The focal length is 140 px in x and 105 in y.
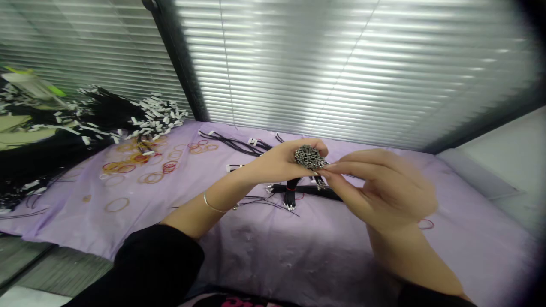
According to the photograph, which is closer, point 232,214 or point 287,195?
point 232,214

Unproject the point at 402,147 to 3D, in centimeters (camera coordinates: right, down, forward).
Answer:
(58.3, -3.8, 65.8)

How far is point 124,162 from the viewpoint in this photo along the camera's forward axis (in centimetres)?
38.9

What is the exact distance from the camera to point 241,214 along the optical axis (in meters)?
0.308

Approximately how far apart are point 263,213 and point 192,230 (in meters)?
0.161

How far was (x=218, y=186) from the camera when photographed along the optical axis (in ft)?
0.609

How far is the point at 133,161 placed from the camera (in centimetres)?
39.3

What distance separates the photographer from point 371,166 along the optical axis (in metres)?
0.114

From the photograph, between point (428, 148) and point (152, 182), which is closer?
point (152, 182)

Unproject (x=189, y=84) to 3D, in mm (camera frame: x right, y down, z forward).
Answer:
(-315, -348, 488)

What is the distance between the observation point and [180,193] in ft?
1.083

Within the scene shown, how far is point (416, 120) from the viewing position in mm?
533

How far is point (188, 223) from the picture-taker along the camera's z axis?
0.635 ft

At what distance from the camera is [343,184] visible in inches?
5.25

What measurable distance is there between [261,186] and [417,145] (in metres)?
0.745

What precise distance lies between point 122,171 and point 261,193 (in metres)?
0.417

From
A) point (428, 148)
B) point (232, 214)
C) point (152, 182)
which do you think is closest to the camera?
point (232, 214)

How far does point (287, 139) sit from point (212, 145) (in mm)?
308

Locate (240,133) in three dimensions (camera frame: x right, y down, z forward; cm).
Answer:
(-13.7, -11.4, 56.8)

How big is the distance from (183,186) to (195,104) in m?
0.456

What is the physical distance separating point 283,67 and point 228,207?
55.0 cm

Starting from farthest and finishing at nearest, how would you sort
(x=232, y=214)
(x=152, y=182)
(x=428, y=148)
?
(x=428, y=148)
(x=152, y=182)
(x=232, y=214)
